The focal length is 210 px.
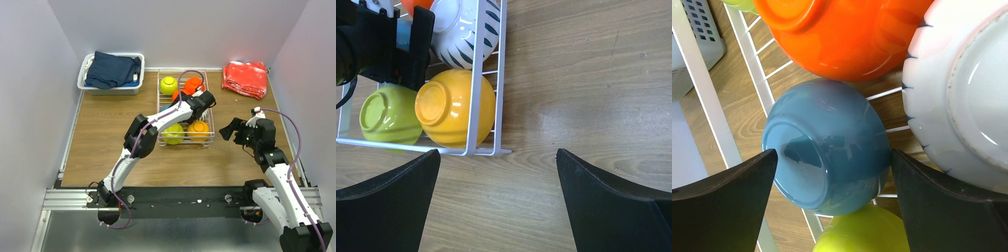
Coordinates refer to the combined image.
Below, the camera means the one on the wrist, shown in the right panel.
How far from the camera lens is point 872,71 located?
13.0 cm

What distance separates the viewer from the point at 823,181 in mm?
131

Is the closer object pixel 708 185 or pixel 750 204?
pixel 708 185

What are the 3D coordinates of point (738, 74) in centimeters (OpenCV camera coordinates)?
(-16.5, -8.5, 32.4)

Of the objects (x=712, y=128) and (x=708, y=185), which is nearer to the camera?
(x=708, y=185)

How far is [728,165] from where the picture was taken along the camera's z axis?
0.572 feet

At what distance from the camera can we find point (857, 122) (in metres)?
0.133

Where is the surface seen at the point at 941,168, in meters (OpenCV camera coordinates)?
(0.047, 0.019, 0.095)

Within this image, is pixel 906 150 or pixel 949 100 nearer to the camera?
pixel 949 100

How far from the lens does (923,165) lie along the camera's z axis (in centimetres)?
10.8

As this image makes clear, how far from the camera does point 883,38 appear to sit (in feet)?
0.346

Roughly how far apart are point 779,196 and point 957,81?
0.343m

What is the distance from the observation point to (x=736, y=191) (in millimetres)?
95

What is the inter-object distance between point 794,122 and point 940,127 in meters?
0.087

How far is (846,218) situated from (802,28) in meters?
0.142

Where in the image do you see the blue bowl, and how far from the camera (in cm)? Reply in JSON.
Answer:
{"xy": [827, 150], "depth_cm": 12.6}

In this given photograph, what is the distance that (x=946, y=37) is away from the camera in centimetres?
7.4

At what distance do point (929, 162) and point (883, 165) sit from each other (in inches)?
2.48
